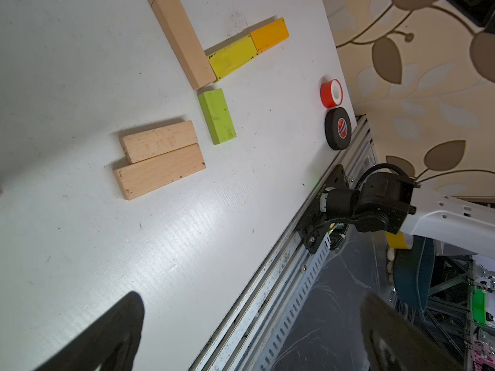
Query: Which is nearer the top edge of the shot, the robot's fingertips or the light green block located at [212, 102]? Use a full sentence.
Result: The light green block located at [212, 102] is nearer the top of the shot than the robot's fingertips.
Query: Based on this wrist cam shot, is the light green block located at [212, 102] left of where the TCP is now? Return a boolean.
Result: True
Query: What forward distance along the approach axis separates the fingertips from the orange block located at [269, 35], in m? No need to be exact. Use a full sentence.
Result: Depth-wise, along the approach, the orange block located at [269, 35] lies in front of the fingers by 0.33m.
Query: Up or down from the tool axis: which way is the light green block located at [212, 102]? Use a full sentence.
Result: In the end effector's frame, the vertical direction toward the light green block located at [212, 102] is up.
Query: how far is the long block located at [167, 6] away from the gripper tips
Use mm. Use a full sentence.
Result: Distance from the claw tips to the long block located at [167, 6] is estimated at 278mm.
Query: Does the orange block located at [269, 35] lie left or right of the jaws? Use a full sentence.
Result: To grasp the orange block located at [269, 35], the jaws have to slide right.
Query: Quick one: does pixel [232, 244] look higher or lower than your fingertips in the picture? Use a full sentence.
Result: In the picture, pixel [232, 244] appears higher than the fingertips.
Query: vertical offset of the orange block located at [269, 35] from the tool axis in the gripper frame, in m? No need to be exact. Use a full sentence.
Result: For the arm to point straight at the orange block located at [269, 35], its up/down shift in the gripper's own frame is 0.12m up.
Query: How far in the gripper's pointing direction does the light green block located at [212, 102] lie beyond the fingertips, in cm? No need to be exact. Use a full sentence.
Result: The remaining forward travel before the fingers are even with the light green block located at [212, 102] is 22cm.
